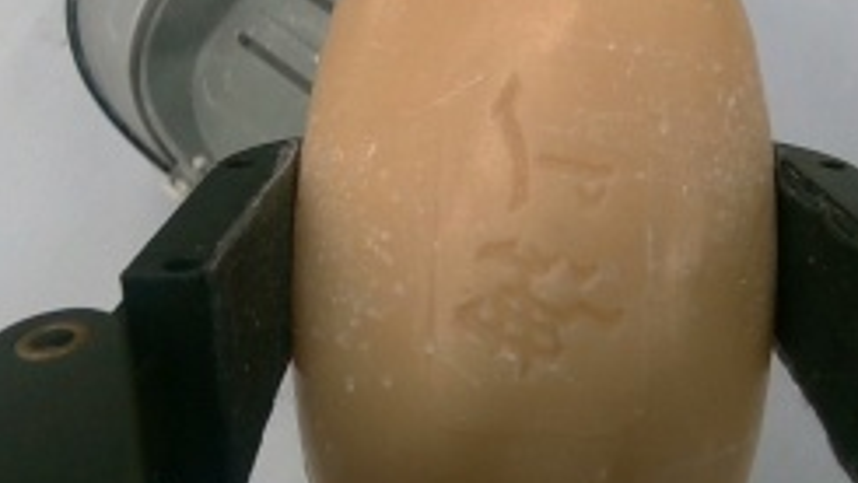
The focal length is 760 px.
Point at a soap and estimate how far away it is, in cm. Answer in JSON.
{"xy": [534, 215], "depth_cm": 7.5}
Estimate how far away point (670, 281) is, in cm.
7.8
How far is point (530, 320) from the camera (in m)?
0.076
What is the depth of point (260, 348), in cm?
8.2
